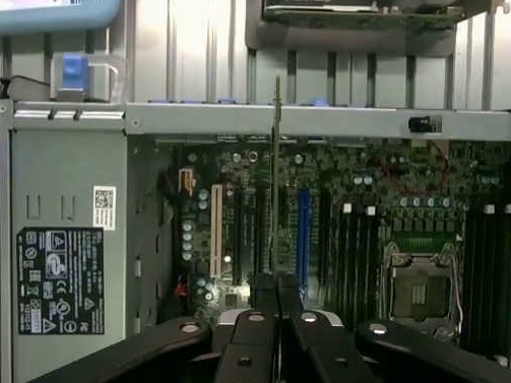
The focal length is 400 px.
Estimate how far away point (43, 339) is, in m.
0.232
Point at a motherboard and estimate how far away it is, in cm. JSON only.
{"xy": [365, 220], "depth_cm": 38.1}
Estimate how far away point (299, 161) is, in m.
0.379
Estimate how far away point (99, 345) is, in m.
0.234
